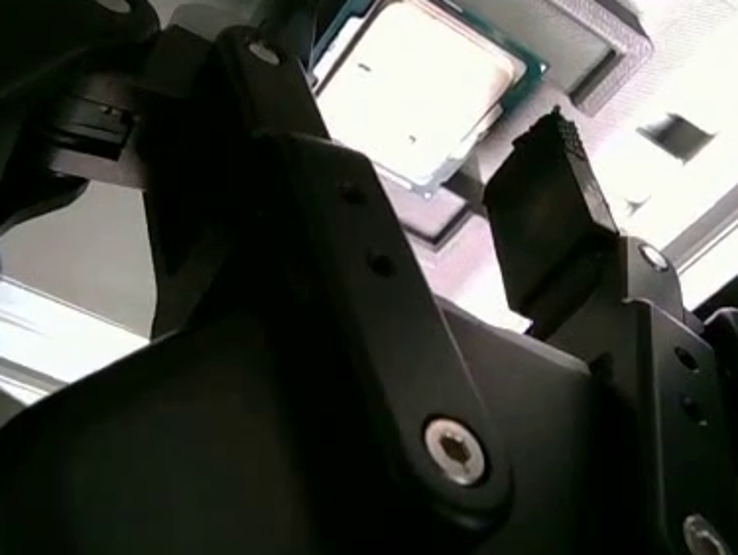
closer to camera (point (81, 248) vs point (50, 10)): point (50, 10)
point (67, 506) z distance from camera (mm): 58
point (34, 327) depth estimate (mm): 214
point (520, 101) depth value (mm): 144
